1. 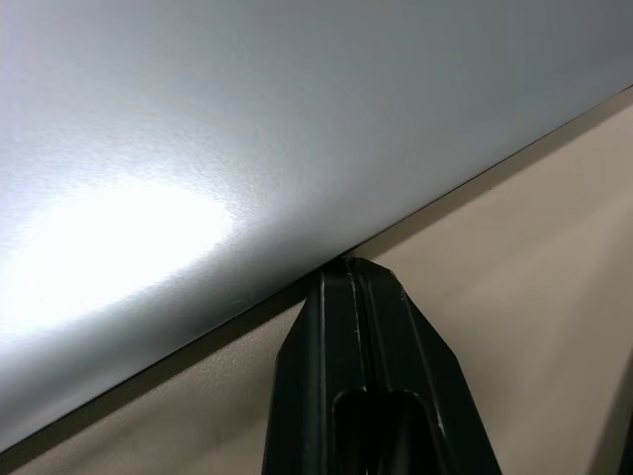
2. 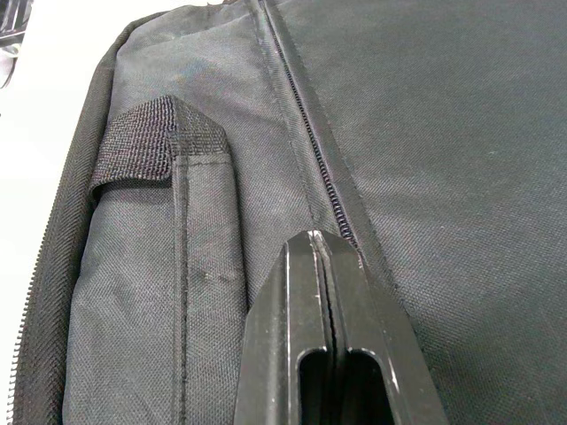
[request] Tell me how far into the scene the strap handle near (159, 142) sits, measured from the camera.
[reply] ~12.5 cm.
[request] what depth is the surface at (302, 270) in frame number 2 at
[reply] ~7.2 cm.
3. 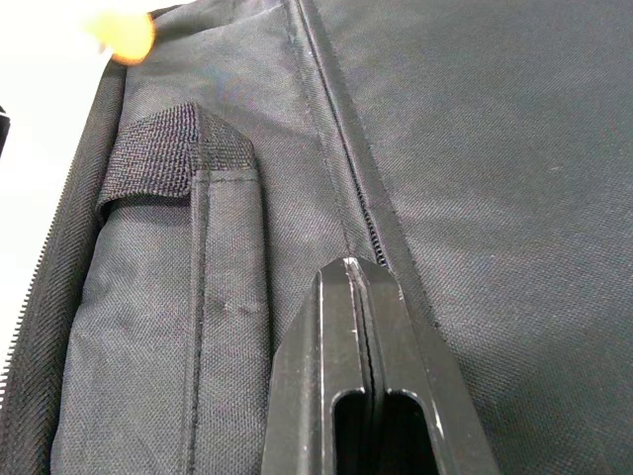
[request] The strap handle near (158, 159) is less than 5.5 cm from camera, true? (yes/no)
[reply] No.
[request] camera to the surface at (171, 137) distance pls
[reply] ~12.7 cm.
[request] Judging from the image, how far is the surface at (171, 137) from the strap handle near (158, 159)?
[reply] ~0.9 cm.
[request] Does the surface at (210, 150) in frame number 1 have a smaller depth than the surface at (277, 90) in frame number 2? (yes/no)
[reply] Yes.
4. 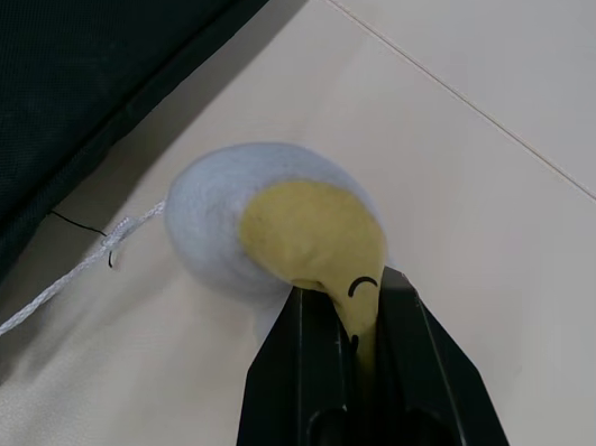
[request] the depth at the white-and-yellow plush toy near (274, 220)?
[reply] ~7.4 cm.
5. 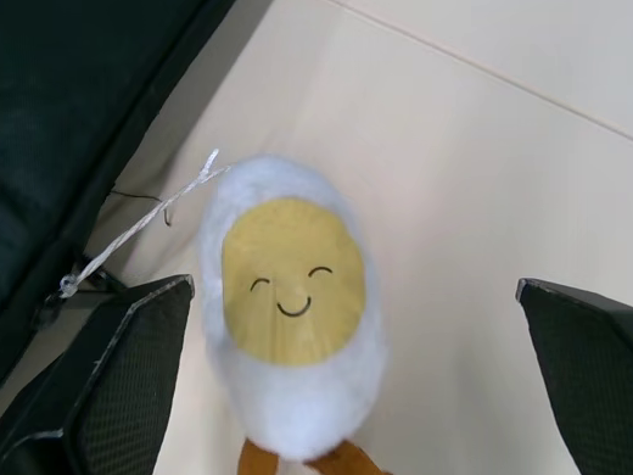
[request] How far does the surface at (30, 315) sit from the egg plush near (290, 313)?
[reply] ~7.0 cm.
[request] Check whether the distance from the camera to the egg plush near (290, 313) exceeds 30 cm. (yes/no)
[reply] No.
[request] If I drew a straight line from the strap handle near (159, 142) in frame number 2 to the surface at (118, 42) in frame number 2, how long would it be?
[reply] ~9.5 cm.
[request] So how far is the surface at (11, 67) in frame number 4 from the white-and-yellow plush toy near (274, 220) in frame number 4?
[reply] ~8.3 cm.
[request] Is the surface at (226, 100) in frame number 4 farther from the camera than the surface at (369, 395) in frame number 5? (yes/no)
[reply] Yes.
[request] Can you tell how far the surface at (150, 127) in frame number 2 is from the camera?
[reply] ~13.0 cm.
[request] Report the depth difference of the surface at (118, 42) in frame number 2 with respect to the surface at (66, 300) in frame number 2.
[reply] ~8.1 cm.
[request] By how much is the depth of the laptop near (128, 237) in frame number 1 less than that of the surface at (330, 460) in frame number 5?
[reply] 5.1 cm.
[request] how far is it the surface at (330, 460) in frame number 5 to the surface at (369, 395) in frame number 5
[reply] ~2.1 cm.
